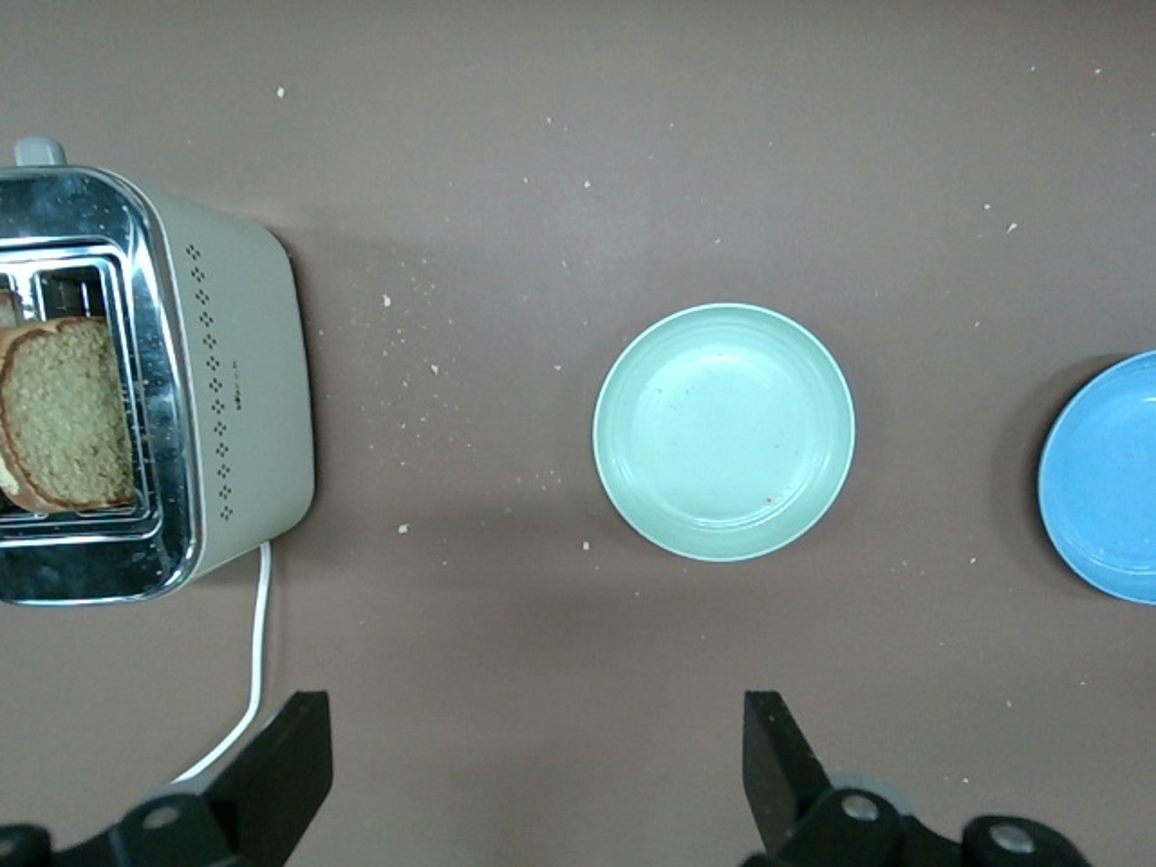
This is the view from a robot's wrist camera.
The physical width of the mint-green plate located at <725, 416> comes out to 0.197 meters.
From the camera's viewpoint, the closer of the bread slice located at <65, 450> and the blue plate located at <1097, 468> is the bread slice.
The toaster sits 0.401 meters from the camera.
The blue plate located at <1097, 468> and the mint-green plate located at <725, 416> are 0.291 meters apart.
